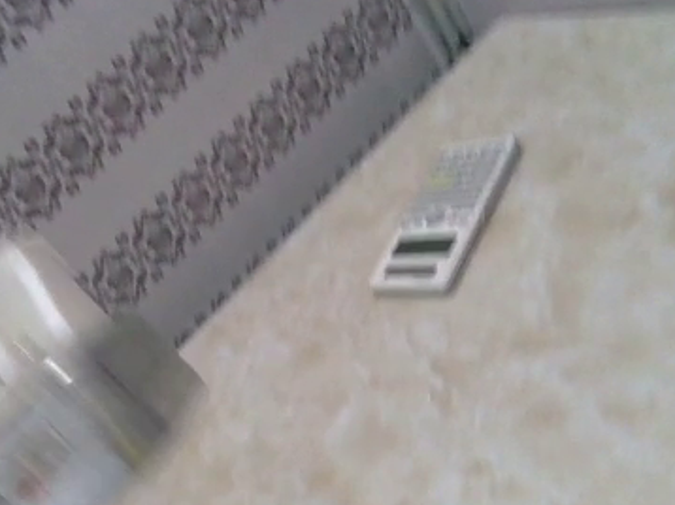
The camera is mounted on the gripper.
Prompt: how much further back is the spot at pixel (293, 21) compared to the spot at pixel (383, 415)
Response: 11.6 inches

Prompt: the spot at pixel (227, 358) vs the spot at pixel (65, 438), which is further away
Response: the spot at pixel (227, 358)

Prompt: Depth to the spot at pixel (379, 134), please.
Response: 36.1 inches

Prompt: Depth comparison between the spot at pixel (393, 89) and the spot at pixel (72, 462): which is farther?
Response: the spot at pixel (393, 89)

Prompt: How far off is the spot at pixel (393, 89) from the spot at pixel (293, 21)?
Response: 6.2 inches

